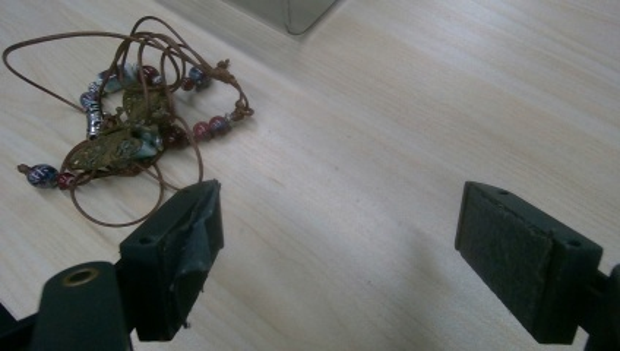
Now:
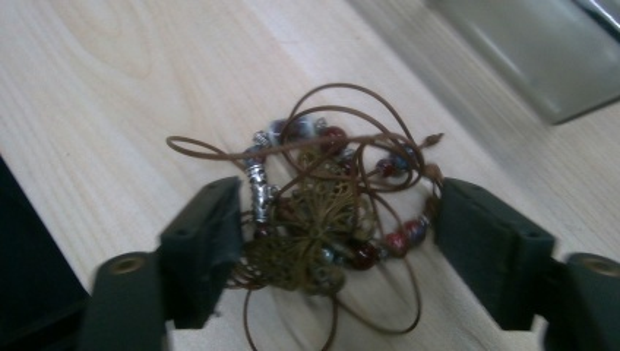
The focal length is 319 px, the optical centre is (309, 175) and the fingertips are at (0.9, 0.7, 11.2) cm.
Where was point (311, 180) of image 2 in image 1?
[128, 94]
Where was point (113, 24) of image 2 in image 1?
out of view
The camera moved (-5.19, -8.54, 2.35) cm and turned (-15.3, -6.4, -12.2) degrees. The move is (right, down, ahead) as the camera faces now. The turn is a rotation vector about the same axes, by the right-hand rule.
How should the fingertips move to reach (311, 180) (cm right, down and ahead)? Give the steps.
In image 1: (128, 94)
Lens distortion: small
Without the rotation = (128, 94) rotated by (15.3, 6.4, 12.2) degrees = (185, -35)
Disparity in y = -35 − 180 = -215 px
Pixels from centre = -35 − 175 = -210 px
Depth = (focal length × move down − pixels from centre × move ahead) ÷ disparity = (319 × (-8.54) − (-210) × 2.35) ÷ (-215) = (-2724.26 − (-493.5)) ÷ (-215) = -2230.76 ÷ (-215) = 10.4 cm
Right of the camera = (x − centre x) × depth ÷ focal length = (311 − 309) × 10.4 ÷ 319 = 0.1 cm
Down from the camera = (y − centre y) × depth ÷ focal length = (180 − 175) × 10.4 ÷ 319 = 0.2 cm
From the fingertips = (right, down, depth) − fingertips = (0.1, 0.2, 10.4) − (0.9, 0.7, 11.2) = (-0.8, -0.5, -0.8) cm
Would closing now pinch that exact spot? yes
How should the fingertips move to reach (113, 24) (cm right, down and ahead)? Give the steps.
In image 1: out of view, so can't triangulate
Depth by eye ≈ 12.7 cm
Right of the camera = (x − centre x) × depth ÷ focal length = (113 − 309) × 12.7 ÷ 319 = -7.8 cm
Down from the camera = (y − centre y) × depth ÷ focal length = (24 − 175) × 12.7 ÷ 319 = -6.0 cm
From the fingertips = (right, down, depth) − fingertips = (-7.8, -6.0, 12.7) − (0.9, 0.7, 11.2) = (-8.7, -6.7, 1.5) cm
Would closing now pinch that exact spot? no
